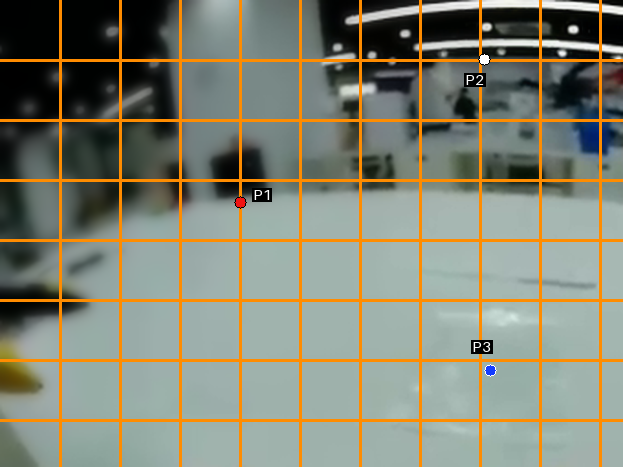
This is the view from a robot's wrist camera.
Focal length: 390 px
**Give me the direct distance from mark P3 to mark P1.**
1.27 m

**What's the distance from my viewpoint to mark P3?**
0.36 m

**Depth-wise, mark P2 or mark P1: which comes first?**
mark P1

